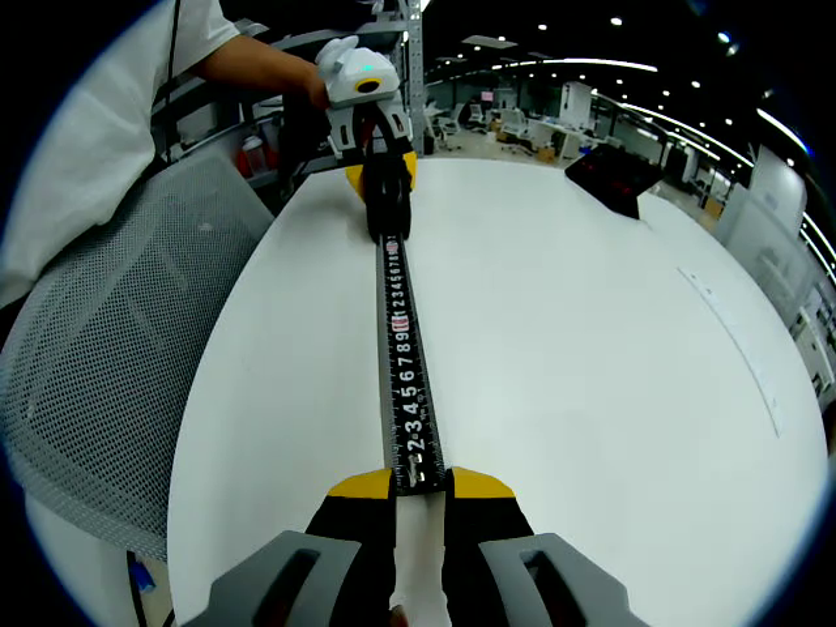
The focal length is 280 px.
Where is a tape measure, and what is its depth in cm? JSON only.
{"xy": [416, 460], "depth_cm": 11.7}
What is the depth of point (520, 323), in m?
0.20
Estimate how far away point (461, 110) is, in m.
4.17
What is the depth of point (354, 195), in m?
0.38
